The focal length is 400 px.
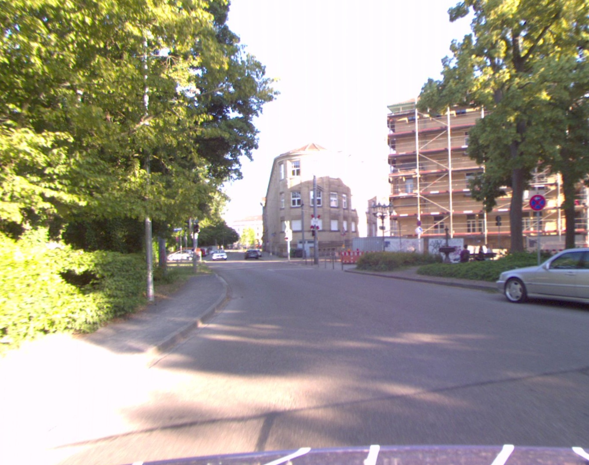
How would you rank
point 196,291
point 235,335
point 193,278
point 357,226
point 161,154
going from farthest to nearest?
1. point 357,226
2. point 193,278
3. point 196,291
4. point 161,154
5. point 235,335

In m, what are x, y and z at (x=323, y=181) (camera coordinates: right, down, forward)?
(5.01, -7.76, 60.65)

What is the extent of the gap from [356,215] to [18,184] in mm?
60717

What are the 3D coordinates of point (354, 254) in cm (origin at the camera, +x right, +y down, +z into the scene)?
(510, 174, 3124)

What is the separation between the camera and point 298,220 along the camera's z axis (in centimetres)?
6135

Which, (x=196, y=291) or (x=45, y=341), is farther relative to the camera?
(x=196, y=291)

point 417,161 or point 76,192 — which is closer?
point 76,192

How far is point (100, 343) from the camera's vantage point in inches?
302

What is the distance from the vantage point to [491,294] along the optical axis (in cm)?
1174

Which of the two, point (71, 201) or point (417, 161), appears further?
point (417, 161)

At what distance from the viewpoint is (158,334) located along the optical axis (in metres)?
8.26

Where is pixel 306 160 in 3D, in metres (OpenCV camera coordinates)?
(2.57, -10.79, 60.54)

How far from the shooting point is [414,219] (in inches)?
1502

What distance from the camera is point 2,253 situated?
279 inches

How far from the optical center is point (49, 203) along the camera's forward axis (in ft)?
27.4

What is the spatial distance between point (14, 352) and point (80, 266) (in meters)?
1.77

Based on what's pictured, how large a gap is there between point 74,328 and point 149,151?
14.2 feet

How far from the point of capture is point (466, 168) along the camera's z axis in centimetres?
3402

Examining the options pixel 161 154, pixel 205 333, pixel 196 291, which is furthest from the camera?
pixel 196 291

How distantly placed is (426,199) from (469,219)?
462 centimetres

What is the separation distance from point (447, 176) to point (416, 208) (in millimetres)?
4358

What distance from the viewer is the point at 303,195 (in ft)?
199

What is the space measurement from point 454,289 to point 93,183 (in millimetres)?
11232
